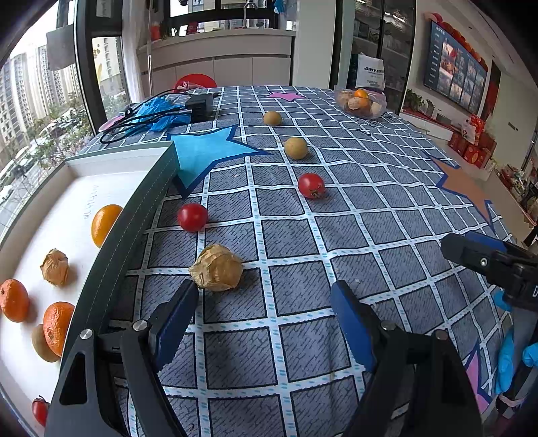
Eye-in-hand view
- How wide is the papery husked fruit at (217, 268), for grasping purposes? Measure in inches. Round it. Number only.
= 1
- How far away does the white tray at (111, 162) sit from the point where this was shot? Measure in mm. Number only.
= 194
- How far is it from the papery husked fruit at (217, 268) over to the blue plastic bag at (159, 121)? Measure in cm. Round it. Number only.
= 30
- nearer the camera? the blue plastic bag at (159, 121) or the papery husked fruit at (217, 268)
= papery husked fruit
